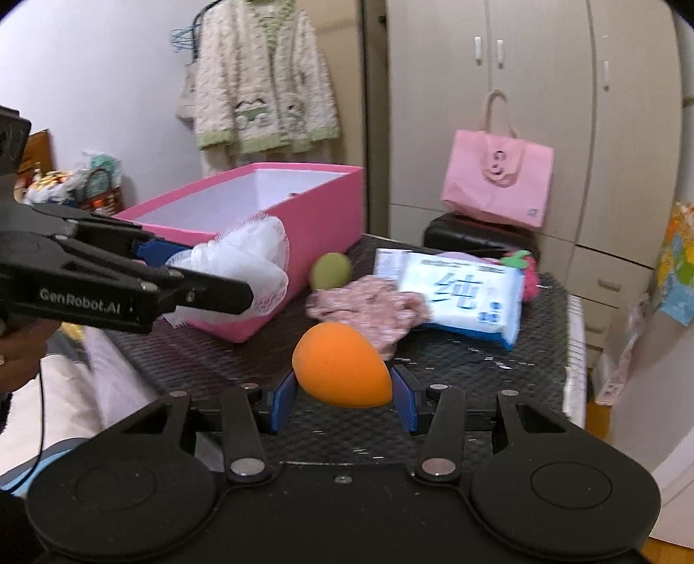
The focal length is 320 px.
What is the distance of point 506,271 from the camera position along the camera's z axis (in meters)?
0.28

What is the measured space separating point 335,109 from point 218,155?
0.49m

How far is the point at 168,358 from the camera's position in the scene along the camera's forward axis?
10.77 inches

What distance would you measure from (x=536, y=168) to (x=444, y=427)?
0.96 meters

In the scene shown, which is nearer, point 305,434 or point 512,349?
point 305,434

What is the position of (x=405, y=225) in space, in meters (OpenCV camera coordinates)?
(0.240, -0.291, 1.192)

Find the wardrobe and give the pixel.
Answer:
(542,87)

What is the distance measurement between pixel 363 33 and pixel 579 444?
3.386 feet

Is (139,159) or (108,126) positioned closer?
(108,126)

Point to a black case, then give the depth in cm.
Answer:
(473, 237), 86.6 cm

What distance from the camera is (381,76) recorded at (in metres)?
1.13

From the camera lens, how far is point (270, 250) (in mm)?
180

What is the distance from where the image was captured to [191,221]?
428 mm

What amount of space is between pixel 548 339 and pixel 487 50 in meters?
0.96

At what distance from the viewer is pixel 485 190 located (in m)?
0.85

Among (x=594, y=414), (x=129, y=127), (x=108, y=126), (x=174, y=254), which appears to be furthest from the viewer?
(x=129, y=127)

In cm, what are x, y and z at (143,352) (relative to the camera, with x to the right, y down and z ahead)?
(-19.7, 5.0, 27.6)

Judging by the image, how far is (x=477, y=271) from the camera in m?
0.29

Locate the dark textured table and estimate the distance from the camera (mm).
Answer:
[477, 373], 252 mm

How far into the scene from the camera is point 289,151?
1104 mm
